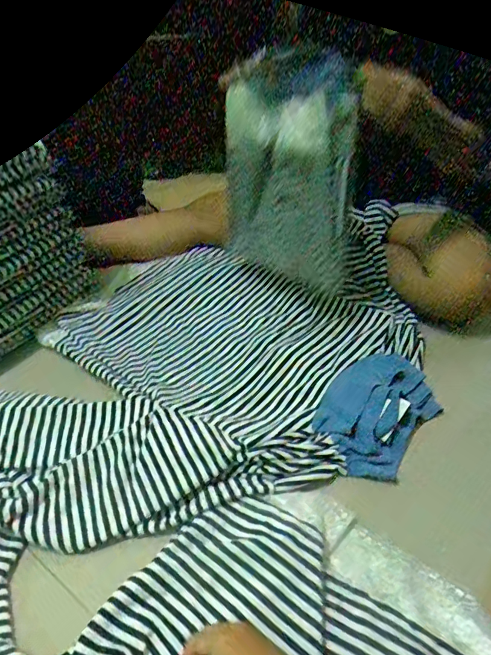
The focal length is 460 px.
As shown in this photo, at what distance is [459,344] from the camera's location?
27.70 inches

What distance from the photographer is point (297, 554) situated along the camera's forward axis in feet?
1.634

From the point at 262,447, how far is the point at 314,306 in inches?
12.29

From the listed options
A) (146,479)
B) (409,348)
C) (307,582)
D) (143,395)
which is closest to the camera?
(307,582)

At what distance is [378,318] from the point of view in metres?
0.795

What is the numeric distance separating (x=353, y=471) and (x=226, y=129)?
22.34 inches

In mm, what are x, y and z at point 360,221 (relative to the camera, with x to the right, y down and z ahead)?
(206, -190, 821)

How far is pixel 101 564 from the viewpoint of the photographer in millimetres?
532

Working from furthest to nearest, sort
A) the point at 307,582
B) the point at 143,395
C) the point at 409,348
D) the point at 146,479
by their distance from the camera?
the point at 409,348 > the point at 143,395 > the point at 146,479 > the point at 307,582

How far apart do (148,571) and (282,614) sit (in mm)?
150

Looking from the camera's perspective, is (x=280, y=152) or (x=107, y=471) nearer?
(x=107, y=471)

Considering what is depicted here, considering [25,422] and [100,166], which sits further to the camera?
[100,166]

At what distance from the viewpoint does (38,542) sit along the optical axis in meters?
0.538

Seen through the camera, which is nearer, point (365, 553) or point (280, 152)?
point (365, 553)

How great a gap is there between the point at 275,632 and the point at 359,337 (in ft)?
1.573

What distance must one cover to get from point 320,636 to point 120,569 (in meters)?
0.231

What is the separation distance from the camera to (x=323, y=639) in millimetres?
451

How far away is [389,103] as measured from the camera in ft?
1.822

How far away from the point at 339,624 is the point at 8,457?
44.9 cm

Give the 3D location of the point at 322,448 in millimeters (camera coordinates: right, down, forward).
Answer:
(102, 160, 606)

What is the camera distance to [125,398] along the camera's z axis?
69.0cm

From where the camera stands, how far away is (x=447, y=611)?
0.476 m

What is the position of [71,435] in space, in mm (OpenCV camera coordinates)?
(-239, 148, 629)
